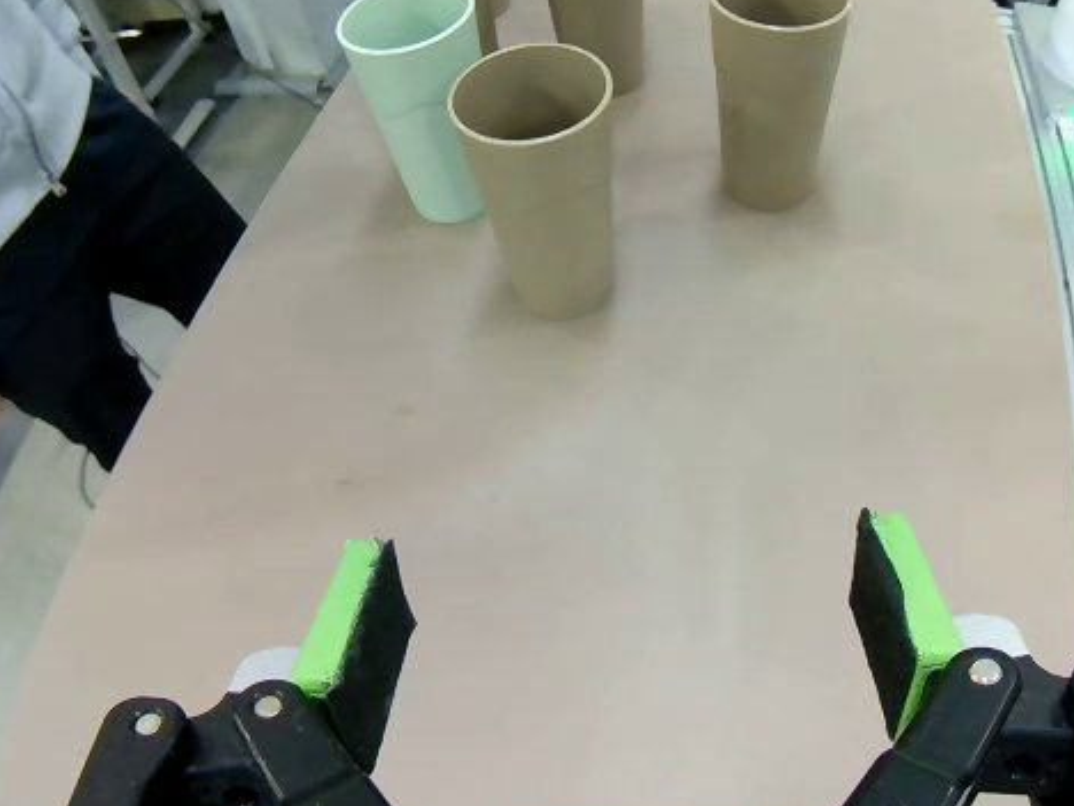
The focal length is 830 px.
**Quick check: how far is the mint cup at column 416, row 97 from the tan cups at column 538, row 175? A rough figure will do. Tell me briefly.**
That's roughly 0.12m.

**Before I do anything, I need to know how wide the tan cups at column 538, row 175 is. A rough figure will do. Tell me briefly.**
I'd estimate 0.07m.

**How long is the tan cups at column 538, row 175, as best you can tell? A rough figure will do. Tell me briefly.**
It comes to about 0.17m.

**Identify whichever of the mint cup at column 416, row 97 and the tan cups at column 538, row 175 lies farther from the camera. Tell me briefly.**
I think the mint cup.

